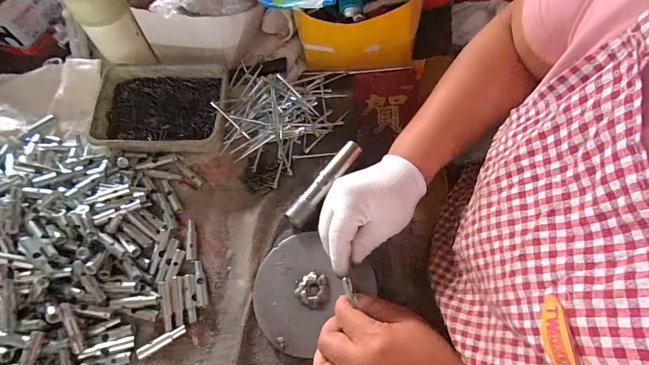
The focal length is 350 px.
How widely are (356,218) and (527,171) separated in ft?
0.456

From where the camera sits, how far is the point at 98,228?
402 millimetres

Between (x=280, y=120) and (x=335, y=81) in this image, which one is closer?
(x=280, y=120)

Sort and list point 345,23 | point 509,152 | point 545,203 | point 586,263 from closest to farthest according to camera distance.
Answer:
point 586,263 → point 545,203 → point 509,152 → point 345,23

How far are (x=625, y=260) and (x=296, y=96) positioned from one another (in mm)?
376

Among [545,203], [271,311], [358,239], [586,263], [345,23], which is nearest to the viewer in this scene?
[586,263]

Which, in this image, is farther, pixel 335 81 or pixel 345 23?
pixel 335 81

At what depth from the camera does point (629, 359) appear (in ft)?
0.527

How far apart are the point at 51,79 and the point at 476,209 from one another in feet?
1.978

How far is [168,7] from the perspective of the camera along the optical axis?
448 mm

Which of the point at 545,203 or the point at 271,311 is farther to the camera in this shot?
the point at 271,311

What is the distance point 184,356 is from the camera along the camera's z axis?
1.179 feet

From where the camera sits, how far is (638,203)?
6.90 inches

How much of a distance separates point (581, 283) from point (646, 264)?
0.031 metres

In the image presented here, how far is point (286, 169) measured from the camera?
0.448 metres

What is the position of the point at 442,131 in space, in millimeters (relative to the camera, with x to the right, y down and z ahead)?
(122, -52, 362)

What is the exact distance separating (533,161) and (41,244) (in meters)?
0.472

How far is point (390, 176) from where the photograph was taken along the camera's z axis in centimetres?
33.0

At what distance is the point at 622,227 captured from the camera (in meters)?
0.187

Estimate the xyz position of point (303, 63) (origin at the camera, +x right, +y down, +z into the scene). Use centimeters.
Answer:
(-3.1, -18.0, 52.7)

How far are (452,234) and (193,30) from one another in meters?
0.429

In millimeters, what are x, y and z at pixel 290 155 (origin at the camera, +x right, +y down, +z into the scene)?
(-44, -35, 454)

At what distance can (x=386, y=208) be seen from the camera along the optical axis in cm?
32.1
